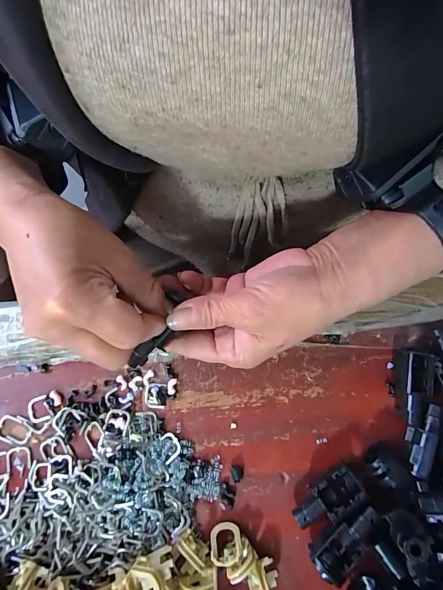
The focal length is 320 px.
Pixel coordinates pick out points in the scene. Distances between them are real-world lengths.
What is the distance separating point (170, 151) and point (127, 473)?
8.49 inches

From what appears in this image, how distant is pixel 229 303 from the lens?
181 millimetres

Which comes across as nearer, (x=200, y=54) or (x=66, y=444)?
(x=200, y=54)

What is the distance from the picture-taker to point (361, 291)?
6.99 inches

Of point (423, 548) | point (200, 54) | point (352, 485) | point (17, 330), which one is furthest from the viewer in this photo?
point (17, 330)

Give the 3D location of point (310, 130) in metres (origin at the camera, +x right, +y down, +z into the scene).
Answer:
(0.039, -0.073, 0.140)

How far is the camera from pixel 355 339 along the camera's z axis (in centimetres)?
25.5

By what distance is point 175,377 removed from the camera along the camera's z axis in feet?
0.830

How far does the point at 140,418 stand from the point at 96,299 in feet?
0.431

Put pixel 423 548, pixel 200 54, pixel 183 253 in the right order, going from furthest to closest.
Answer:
pixel 183 253, pixel 423 548, pixel 200 54

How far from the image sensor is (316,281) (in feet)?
0.586

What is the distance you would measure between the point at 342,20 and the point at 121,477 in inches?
10.89

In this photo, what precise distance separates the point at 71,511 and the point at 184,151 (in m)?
0.251

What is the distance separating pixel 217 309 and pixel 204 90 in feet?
0.349

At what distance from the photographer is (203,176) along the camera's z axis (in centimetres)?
24.7

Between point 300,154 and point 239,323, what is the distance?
3.67 inches

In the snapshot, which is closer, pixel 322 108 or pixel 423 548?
pixel 322 108

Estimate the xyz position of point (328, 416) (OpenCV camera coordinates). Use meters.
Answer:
(0.082, 0.093, 0.244)

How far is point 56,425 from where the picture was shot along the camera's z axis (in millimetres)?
245

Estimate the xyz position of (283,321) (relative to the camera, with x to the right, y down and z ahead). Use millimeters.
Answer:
(34, 15, 174)

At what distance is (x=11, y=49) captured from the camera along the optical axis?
135 mm

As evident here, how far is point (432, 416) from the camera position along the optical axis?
226 millimetres

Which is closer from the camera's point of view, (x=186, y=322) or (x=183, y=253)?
(x=186, y=322)
